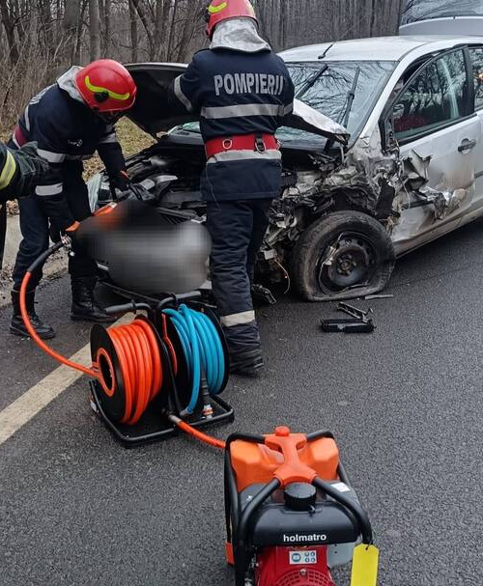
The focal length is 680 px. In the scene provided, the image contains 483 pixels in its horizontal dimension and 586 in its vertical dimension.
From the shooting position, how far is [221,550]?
2.51 m

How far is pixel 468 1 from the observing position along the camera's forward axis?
25.2 ft

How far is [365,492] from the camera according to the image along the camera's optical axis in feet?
9.42

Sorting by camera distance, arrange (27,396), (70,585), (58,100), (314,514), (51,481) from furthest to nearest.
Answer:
(58,100) → (27,396) → (51,481) → (70,585) → (314,514)

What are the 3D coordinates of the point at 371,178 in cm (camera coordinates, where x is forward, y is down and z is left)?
(478, -81, -90)

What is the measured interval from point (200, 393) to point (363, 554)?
1.47 metres

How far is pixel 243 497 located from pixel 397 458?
4.36 feet

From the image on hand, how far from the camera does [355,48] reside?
5851 mm

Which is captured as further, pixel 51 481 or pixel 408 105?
pixel 408 105

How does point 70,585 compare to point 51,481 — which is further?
point 51,481

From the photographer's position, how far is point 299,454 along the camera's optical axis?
213 cm

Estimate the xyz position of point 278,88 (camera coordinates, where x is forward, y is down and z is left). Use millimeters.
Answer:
(3971, -1214, -219)

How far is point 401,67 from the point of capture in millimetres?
5232

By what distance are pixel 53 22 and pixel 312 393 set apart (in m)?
11.3

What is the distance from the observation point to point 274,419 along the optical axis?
346 centimetres

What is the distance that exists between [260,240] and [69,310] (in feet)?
5.05

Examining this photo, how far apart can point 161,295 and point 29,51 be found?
7.29 meters

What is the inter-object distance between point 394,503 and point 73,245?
250 centimetres

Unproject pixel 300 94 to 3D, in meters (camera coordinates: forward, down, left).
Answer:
(5.53, -1.64, -0.49)

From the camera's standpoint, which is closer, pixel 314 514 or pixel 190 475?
pixel 314 514

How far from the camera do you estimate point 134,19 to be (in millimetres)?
17666

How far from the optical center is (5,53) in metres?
11.6

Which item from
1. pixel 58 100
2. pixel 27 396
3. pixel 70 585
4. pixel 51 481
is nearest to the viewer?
pixel 70 585
